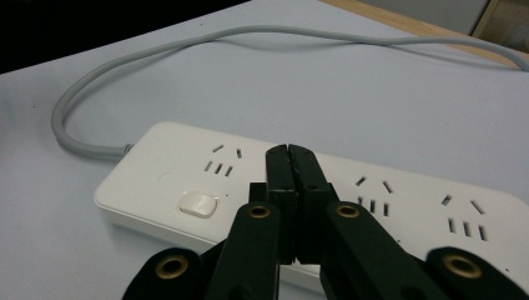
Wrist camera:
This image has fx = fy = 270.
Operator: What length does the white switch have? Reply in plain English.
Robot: At its longest, the white switch measures roughly 0.018 m.
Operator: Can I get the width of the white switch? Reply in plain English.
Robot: For the white switch, the width is 0.011 m.
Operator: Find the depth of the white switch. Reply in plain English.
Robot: In camera coordinates, the white switch has a depth of 0.135 m.
